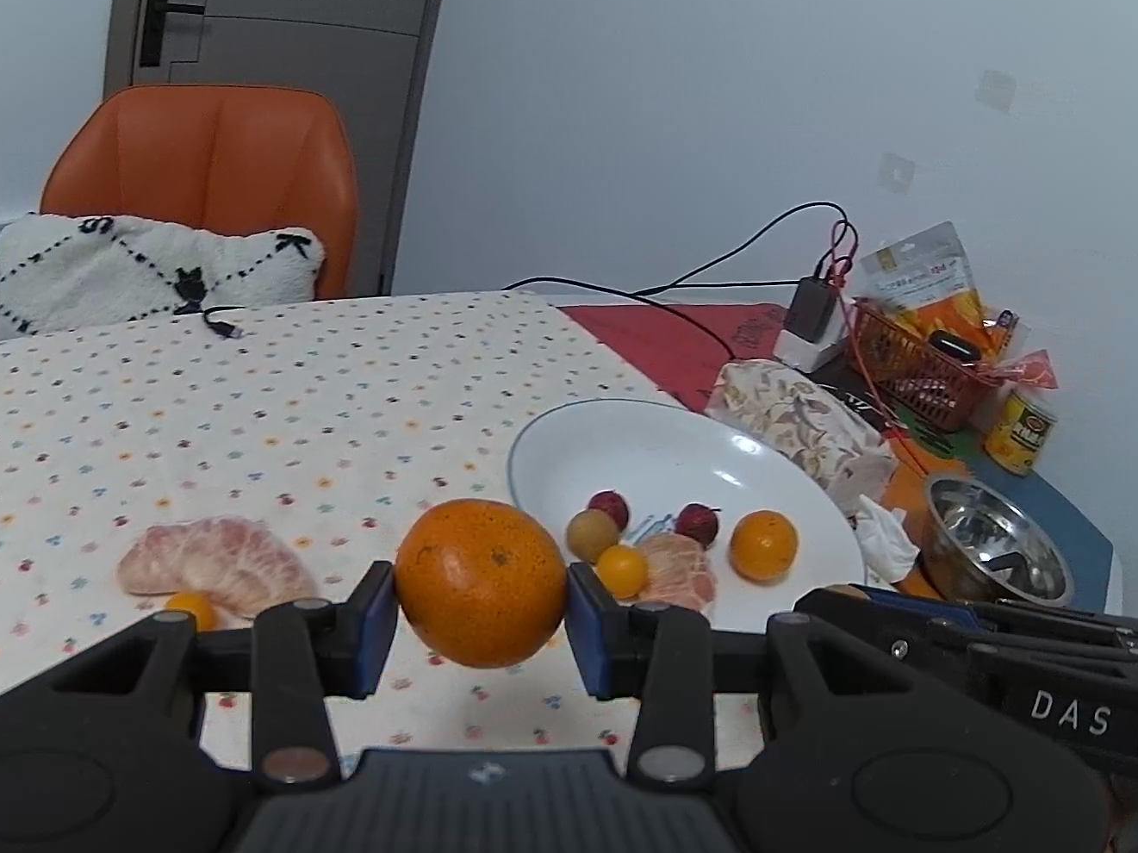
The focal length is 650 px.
| farthest of the white bowl at column 665, row 457 and the orange at column 479, row 570 | the white bowl |
| the small yellow fruit at column 622, row 566 ↔ the orange at column 479, row 570 distance | 0.170 meters |
| width of the orange at column 479, row 570 in scene | 0.038 meters |
| the pale brown round fruit at column 593, row 532 depth value | 0.307 meters |
| depth reading for the small yellow fruit at column 622, row 566 | 0.290 meters |
| Distance (the white bowl at column 665, row 457, the pale brown round fruit at column 593, row 532) | 0.113 meters |
